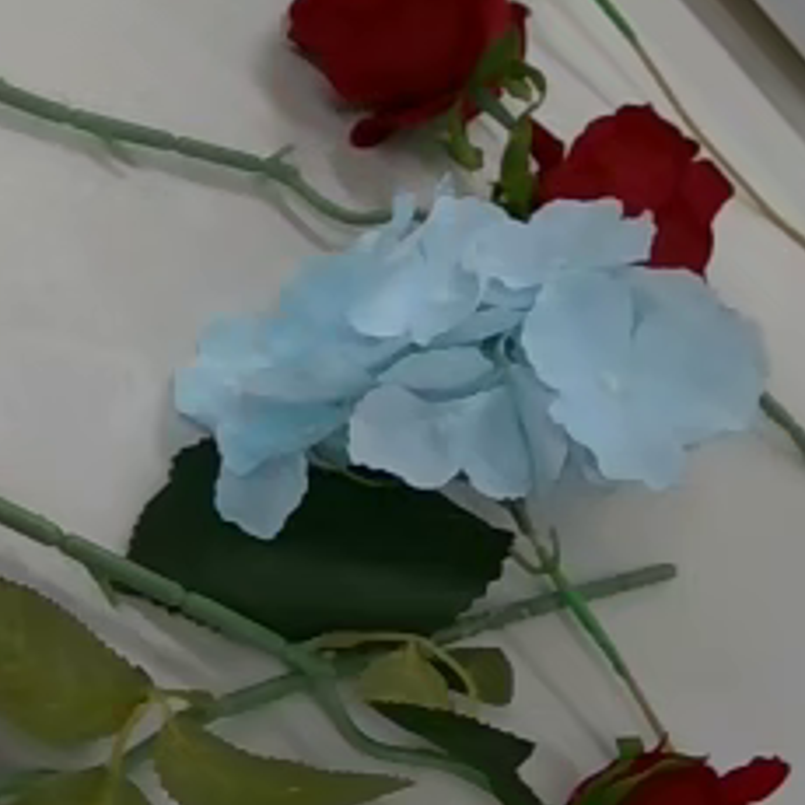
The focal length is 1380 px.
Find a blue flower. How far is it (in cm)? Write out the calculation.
Position in the image: (460, 337)
Opposite edges: (175, 390), (741, 315)
Apparent span = √((741 − 175)² + (390 − 315)²) = 571 px
Physical span ≈ 15.3 cm
Distance = focal length × physical span ÷ apparent span = 1380 × 15.3 ÷ 571 = 37.0 cm
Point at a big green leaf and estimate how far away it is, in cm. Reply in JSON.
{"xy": [47, 673], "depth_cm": 30.1}
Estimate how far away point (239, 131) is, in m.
0.45
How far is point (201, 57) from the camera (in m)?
0.45
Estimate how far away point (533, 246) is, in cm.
36.5
